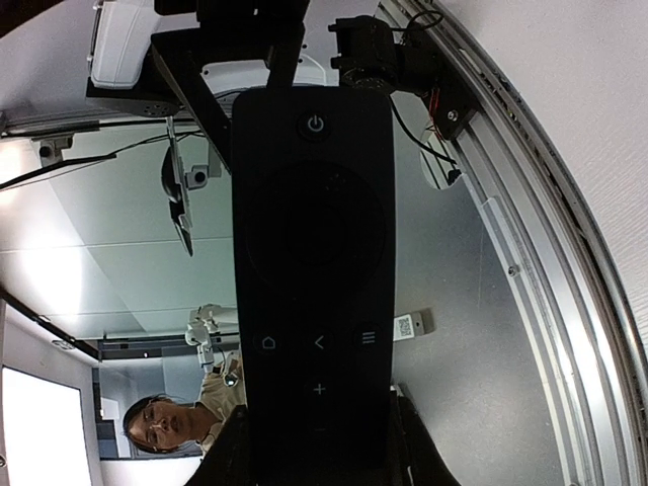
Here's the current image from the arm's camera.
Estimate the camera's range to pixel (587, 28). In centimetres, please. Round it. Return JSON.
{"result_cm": 21}
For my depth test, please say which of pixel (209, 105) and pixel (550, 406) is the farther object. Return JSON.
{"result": "pixel (550, 406)"}
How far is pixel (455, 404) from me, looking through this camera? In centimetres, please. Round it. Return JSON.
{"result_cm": 42}
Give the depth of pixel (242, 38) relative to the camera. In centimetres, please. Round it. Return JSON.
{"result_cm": 13}
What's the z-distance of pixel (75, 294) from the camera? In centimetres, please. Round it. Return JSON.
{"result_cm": 196}
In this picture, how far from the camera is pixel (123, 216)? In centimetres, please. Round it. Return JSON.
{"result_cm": 140}
